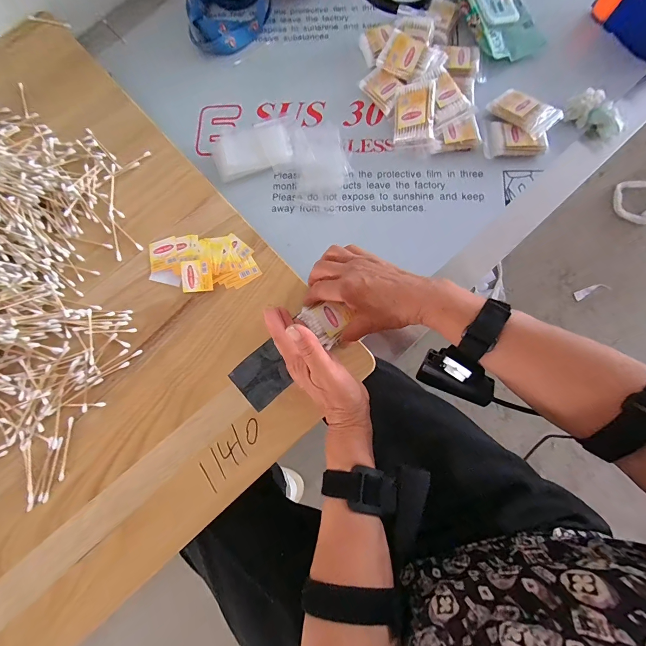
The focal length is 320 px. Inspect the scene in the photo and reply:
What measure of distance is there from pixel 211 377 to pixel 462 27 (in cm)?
66.4

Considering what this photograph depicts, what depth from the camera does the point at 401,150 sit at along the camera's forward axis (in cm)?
49.7

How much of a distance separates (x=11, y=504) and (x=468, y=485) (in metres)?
0.509

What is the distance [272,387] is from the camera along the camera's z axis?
14.88 inches

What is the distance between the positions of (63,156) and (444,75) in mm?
552

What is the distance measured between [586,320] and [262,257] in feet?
3.059

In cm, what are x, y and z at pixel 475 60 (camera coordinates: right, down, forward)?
(23.2, -40.1, 49.1)

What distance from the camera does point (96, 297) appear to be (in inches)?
16.33

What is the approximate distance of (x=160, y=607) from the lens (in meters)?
0.791

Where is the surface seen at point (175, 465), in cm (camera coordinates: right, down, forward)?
(-17.1, 16.6, 37.4)

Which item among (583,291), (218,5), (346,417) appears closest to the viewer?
(346,417)

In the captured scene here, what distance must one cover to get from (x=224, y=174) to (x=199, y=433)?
0.379 meters

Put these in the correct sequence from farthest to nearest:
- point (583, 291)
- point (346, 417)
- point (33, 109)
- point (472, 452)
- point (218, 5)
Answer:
point (583, 291) > point (218, 5) > point (33, 109) > point (472, 452) > point (346, 417)

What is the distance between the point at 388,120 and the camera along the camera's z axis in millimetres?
499

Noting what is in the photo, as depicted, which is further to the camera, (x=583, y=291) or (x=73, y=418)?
(x=583, y=291)

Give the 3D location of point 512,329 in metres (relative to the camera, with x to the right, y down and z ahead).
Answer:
(0.164, 0.006, 0.279)

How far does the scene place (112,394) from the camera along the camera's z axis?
1.284ft

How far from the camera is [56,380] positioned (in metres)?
0.391

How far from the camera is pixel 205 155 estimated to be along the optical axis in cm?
51.0

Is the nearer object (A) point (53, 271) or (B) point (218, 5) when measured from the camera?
(A) point (53, 271)

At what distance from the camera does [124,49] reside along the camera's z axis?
1.848 feet

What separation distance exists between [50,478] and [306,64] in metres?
0.695

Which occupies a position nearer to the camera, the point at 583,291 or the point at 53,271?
the point at 53,271
